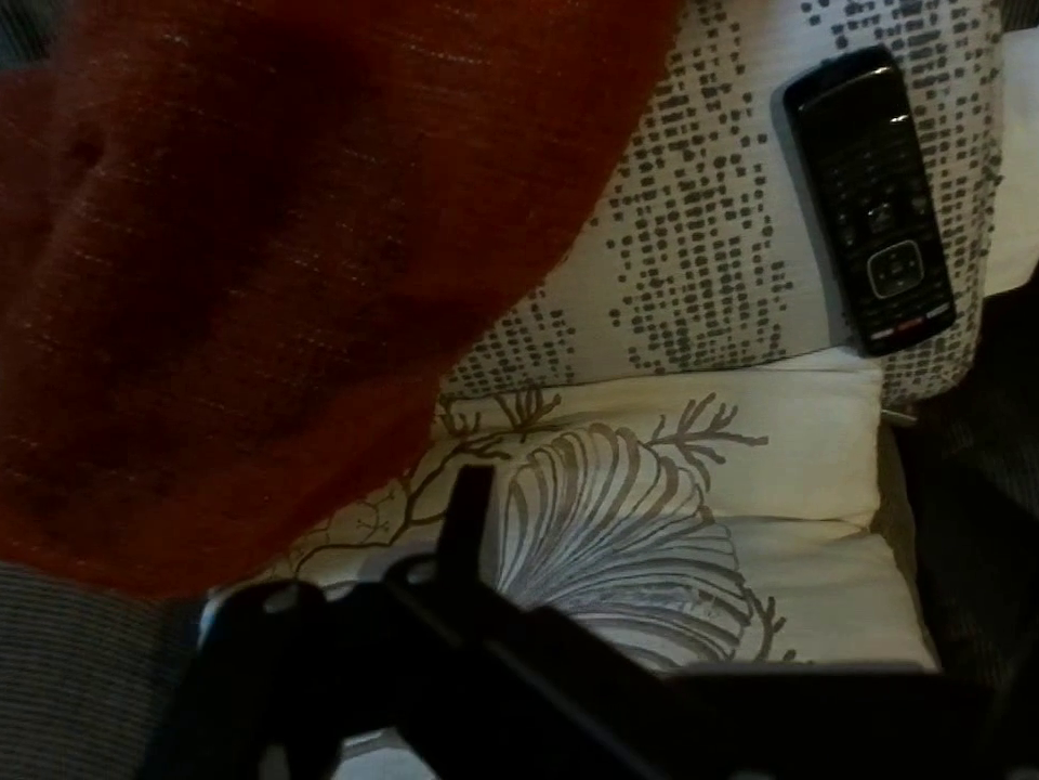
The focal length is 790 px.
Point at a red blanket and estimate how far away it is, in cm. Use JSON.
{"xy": [254, 202], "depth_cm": 33.0}
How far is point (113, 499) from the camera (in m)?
0.36
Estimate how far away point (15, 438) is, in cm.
34.1
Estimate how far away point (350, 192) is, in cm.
33.5
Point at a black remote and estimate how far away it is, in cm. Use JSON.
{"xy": [846, 106], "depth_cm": 36.7}
